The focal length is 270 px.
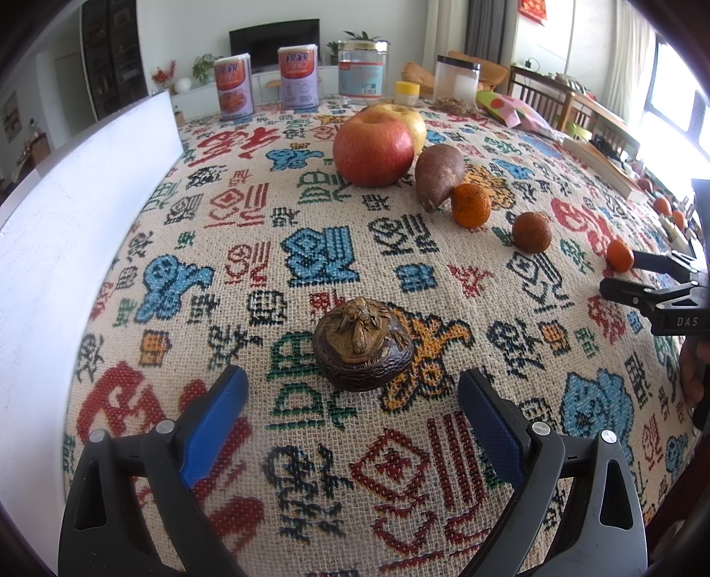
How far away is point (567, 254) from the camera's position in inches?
6.88

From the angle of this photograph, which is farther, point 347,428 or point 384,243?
point 384,243

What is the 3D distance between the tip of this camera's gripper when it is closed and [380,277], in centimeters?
5.3

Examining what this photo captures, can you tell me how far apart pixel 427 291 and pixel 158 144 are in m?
0.320

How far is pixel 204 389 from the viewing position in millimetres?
110

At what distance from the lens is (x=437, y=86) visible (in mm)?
393

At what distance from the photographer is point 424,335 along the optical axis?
0.131 metres

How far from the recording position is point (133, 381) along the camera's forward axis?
107 millimetres

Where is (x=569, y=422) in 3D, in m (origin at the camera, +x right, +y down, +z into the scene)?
(0.113, 0.067, 0.096)

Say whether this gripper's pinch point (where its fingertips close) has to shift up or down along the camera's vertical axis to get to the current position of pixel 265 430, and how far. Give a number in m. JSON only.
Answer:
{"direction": "down", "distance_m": 0.023}

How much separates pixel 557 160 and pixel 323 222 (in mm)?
429

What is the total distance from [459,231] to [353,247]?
7.9cm

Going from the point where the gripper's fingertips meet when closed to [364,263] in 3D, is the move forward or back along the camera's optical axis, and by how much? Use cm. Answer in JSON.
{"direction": "forward", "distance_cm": 3.0}

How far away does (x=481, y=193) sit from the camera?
0.164m

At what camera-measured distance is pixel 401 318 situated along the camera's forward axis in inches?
5.41

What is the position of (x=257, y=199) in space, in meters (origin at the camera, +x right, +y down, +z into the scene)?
(-0.076, -0.076, 0.203)

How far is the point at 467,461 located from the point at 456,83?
0.557 meters

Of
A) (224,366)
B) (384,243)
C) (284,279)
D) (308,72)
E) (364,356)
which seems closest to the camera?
(364,356)

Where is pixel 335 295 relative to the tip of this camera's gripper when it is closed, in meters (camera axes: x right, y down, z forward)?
(-0.008, -0.034, 0.015)

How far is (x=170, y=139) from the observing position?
244 millimetres

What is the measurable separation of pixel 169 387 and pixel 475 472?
0.147 m

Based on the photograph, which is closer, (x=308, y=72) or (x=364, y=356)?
(x=364, y=356)

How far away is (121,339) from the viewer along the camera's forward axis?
4.79 inches

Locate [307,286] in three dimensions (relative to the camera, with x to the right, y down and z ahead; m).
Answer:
(-0.024, -0.004, 0.149)

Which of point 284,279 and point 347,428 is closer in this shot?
point 347,428

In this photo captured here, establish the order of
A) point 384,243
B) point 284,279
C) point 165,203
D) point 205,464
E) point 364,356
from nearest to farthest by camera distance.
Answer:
point 205,464
point 364,356
point 284,279
point 384,243
point 165,203

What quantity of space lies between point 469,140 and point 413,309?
1.020ft
